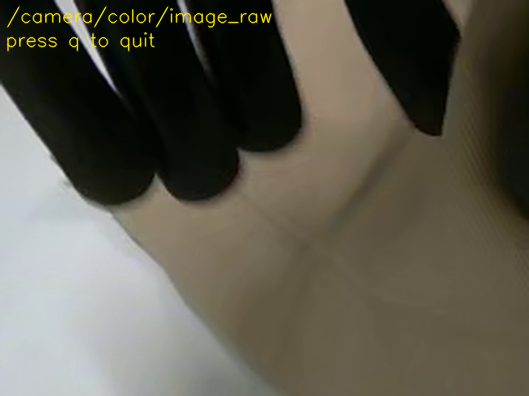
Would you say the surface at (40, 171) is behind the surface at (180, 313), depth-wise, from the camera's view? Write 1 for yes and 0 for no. 1
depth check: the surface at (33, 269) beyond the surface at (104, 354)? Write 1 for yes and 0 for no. 1
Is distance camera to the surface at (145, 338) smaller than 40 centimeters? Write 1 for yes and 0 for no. 1
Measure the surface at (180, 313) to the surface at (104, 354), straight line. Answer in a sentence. Taking depth into account, the surface at (180, 313) and the surface at (104, 354) are 2.7 centimeters apart.
